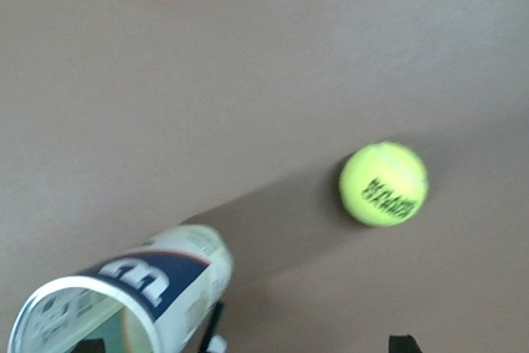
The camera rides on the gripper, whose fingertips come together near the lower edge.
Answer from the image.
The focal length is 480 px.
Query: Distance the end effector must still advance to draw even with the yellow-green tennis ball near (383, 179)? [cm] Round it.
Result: The yellow-green tennis ball near (383, 179): 21 centimeters.
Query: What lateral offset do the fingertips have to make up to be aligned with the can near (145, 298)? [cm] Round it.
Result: From here, 6 centimeters left.
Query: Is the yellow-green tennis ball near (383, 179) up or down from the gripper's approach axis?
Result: It's up in the gripper's frame.
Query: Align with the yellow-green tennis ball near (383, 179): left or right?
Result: The yellow-green tennis ball near (383, 179)? right.
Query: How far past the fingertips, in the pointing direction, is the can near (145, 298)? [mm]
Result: 78 millimeters.
